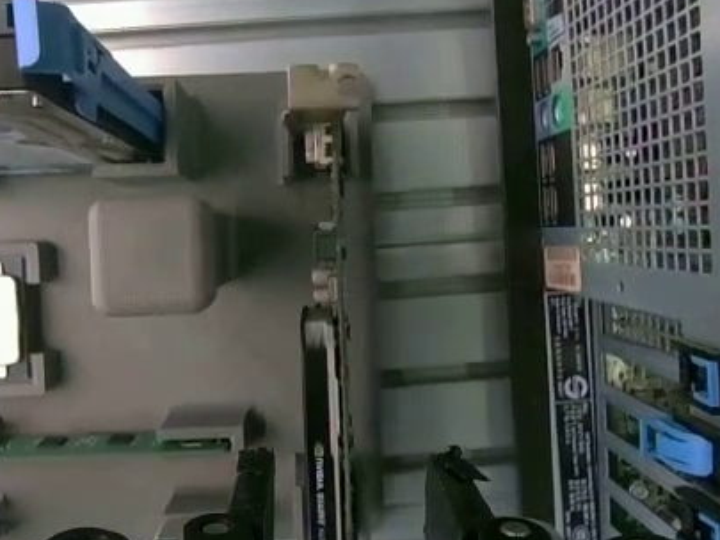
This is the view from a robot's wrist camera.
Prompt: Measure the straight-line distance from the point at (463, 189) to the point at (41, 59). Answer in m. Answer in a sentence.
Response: I get 0.208 m.

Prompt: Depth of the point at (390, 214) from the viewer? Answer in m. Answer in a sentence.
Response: I'd estimate 0.317 m.

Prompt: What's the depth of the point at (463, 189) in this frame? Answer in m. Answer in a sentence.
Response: I'd estimate 0.318 m.

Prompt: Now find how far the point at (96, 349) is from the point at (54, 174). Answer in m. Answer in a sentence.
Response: I get 0.079 m.

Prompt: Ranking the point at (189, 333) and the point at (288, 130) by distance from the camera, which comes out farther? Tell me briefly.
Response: Probably the point at (189, 333).

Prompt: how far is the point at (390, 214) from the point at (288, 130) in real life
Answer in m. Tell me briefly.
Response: Somewhere around 0.071 m.

